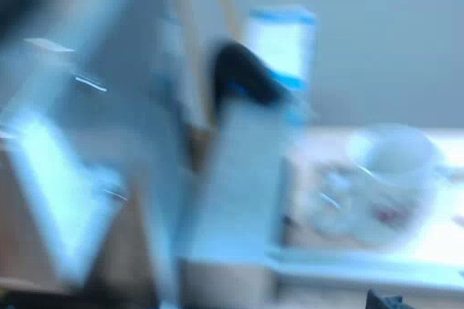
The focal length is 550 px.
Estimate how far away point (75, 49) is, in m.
0.255
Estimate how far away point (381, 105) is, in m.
0.905
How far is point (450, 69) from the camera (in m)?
0.848
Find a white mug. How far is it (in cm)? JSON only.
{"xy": [378, 199], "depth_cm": 49.8}
